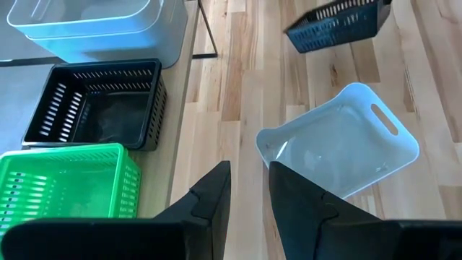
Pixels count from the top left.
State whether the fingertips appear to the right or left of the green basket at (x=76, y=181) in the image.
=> right
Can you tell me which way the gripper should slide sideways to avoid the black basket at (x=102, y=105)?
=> right
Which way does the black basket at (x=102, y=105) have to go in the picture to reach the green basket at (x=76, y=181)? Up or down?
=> down
